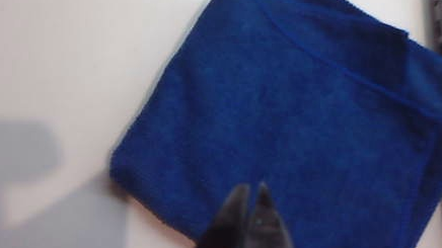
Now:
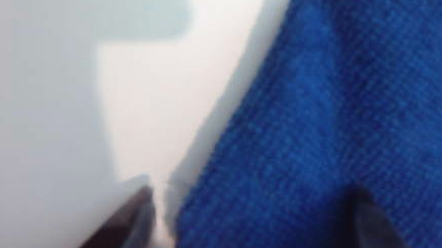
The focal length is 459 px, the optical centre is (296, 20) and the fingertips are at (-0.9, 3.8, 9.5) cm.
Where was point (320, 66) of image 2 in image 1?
[174, 92]
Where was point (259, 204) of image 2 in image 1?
[145, 149]
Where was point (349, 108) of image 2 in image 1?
[189, 109]
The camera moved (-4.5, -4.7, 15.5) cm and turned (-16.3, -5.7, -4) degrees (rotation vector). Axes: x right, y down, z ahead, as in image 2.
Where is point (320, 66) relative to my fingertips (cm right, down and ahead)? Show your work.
Same point in image 1: (174, 92)
Lens distortion: small
With the camera's turn undone = (174, 92) rotated by (16.3, 5.7, 4) degrees = (222, -47)
Disparity in y = -47 - 66 = -113 px
Pixels from centre = -47 - 20 = -67 px
Depth = (focal length * move down - pixels from centre * move ahead) / disparity = (459 * (-4.7) - (-67) * 15.5) / (-113) = (-2157.3 - (-1038.5)) / (-113) = -1118.8 / (-113) = 9.9 cm
Right of the camera = (x - centre x) * depth / focal length = (320 - 296) * 9.9 / 459 = 0.5 cm
Down from the camera = (y - centre y) * depth / focal length = (66 - 20) * 9.9 / 459 = 1.0 cm
From the fingertips = (right, down, depth) - fingertips = (0.5, 1.0, 9.9) - (-0.9, 3.8, 9.5) = (1.4, -2.8, 0.4) cm
Between the fingers? no
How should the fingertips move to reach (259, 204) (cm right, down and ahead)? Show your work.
Same point in image 1: (145, 149)
Lens distortion: small
With the camera's turn undone = (145, 149) rotated by (16.3, 5.7, 4) degrees = (195, 5)
Disparity in y = 5 - 204 = -199 px
Pixels from centre = 5 - 20 = -15 px
Depth = (focal length * move down - pixels from centre * move ahead) / disparity = (459 * (-4.7) - (-15) * 15.5) / (-199) = (-2157.3 - (-232.5)) / (-199) = -1924.8 / (-199) = 9.7 cm
Right of the camera = (x - centre x) * depth / focal length = (259 - 296) * 9.7 / 459 = -0.8 cm
Down from the camera = (y - centre y) * depth / focal length = (204 - 20) * 9.7 / 459 = 3.9 cm
From the fingertips = (right, down, depth) - fingertips = (-0.8, 3.9, 9.7) - (-0.9, 3.8, 9.5) = (0.1, 0.1, 0.2) cm
Between the fingers? yes
